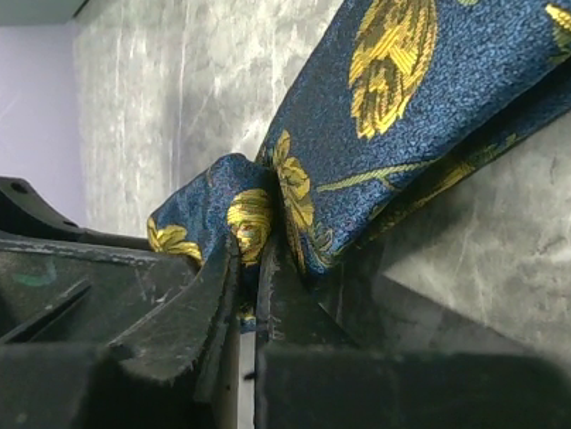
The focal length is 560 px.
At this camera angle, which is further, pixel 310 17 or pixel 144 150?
pixel 144 150

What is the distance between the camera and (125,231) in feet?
1.291

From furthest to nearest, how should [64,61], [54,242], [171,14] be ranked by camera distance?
[64,61]
[171,14]
[54,242]

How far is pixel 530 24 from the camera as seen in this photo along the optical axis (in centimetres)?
6.4

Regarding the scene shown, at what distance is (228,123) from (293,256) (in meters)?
0.080

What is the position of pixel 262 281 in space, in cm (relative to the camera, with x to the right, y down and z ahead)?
(-0.5, 1.3, 11.2)

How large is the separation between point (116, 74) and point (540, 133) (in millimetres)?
327

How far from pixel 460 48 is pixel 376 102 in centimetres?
2.0

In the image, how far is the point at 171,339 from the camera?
0.082 meters

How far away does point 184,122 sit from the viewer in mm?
236

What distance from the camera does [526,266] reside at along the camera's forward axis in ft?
0.283

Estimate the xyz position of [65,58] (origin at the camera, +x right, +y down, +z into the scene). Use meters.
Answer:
(-0.238, -0.168, 0.586)

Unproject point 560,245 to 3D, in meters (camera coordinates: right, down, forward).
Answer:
(0.039, 0.004, 0.080)

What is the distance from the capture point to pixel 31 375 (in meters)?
0.033

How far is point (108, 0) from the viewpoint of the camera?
359 mm

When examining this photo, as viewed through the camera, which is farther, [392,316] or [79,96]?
[79,96]

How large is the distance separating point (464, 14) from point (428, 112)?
0.014 metres

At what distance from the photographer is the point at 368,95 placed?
0.307ft

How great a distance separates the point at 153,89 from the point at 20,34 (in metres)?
0.377

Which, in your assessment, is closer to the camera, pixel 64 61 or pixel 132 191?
pixel 132 191

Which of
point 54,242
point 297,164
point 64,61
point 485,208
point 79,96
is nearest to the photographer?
point 485,208

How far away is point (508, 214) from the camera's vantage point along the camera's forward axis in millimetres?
88

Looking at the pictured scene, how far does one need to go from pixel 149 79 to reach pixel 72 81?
14.16 inches
